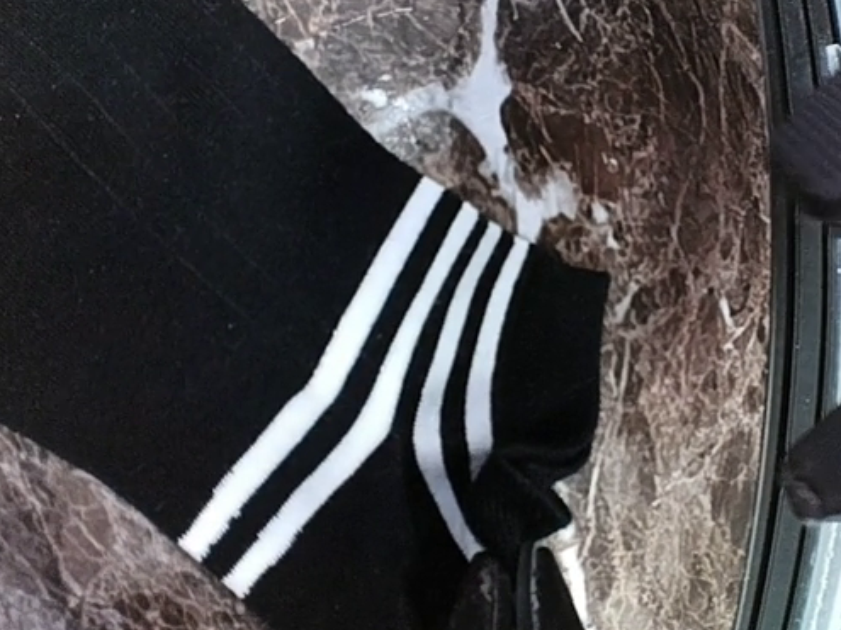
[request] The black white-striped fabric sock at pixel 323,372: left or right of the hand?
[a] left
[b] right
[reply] a
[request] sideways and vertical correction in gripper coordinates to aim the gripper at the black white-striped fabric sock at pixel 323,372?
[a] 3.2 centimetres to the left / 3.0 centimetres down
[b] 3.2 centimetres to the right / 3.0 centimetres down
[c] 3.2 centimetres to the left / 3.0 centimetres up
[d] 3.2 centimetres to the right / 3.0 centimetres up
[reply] c
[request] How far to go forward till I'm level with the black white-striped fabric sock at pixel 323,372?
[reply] 1.6 centimetres
